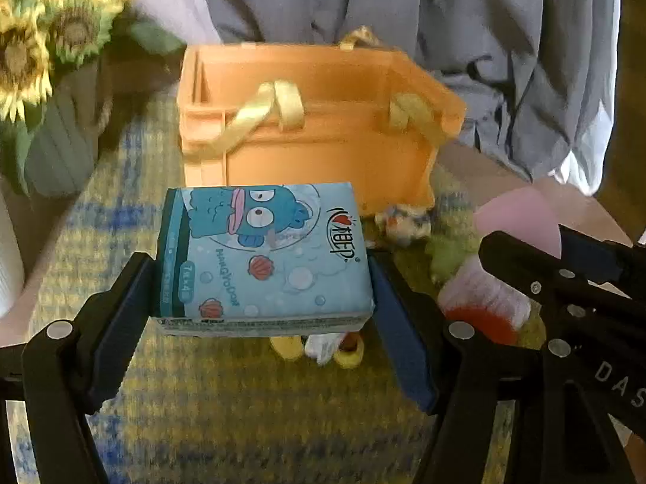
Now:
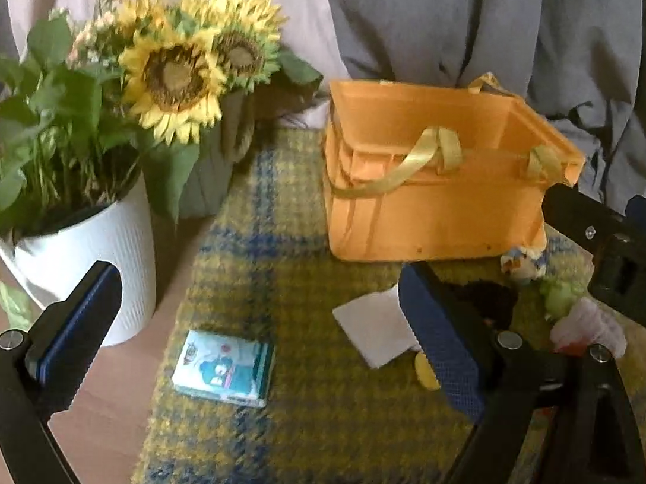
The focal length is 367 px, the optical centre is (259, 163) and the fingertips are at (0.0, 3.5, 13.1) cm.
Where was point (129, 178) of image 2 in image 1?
out of view
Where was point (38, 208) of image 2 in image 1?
out of view
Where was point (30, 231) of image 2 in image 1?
out of view
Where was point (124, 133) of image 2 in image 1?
out of view
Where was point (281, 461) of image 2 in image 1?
[132, 433]
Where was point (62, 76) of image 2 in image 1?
out of view
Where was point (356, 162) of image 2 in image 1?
[189, 124]
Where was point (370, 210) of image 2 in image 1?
[218, 174]
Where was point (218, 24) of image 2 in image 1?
[58, 2]
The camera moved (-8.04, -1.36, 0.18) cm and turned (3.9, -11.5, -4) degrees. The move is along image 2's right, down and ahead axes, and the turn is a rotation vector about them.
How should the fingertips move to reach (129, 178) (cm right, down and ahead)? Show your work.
In image 1: out of view, so can't triangulate
Depth by eye ≈ 25.5 cm
Right of the camera ≈ -9.5 cm
Down from the camera ≈ 1.0 cm
From the fingertips = (right, down, depth) − fingertips = (-9.5, 1.0, 25.5) − (0.0, 3.5, 13.1) = (-9.5, -2.5, 12.4) cm
Would the fingertips close on that exact spot? no
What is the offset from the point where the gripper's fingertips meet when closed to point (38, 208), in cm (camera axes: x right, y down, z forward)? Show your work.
In image 1: out of view, so can't triangulate
Depth by eye ≈ 21.7 cm
Right of the camera ≈ -15.2 cm
Down from the camera ≈ 3.1 cm
From the fingertips = (right, down, depth) − fingertips = (-15.2, 3.1, 21.7) − (0.0, 3.5, 13.1) = (-15.2, -0.4, 8.6) cm
Would the fingertips close on that exact spot? no
